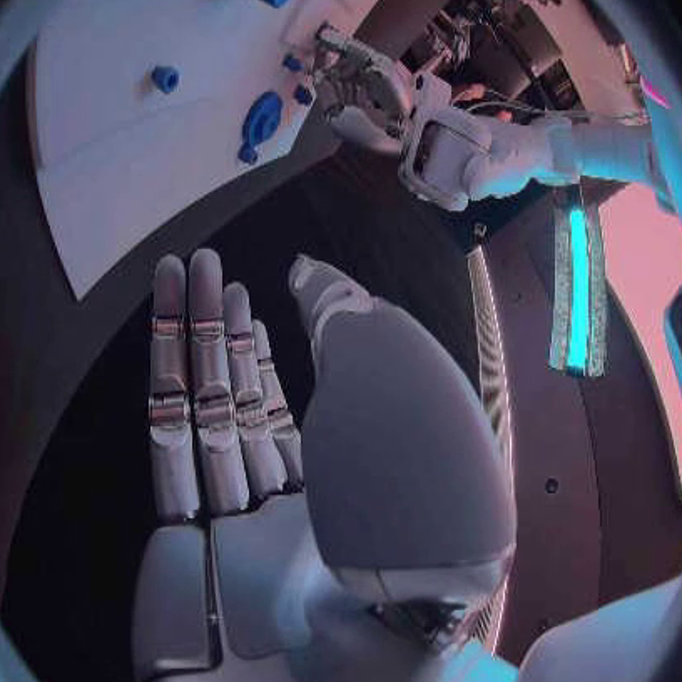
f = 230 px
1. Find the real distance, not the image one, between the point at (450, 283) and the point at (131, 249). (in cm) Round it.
Somewhere around 198 centimeters.
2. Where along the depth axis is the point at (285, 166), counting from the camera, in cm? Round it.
I'd say 43 centimeters.
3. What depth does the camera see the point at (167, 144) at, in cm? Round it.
Roughly 13 centimeters.
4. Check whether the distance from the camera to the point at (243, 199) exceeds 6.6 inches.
yep
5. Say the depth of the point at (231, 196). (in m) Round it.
Depth: 0.32 meters.
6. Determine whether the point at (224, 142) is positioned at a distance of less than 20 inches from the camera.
yep
